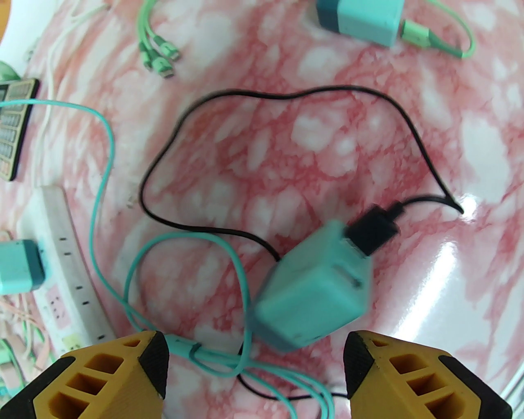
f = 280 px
Measured against the claw, the loose teal charger at (315, 282) lies right.
In the gripper's camera frame, the direction toward the loose teal charger at (315, 282) is up.
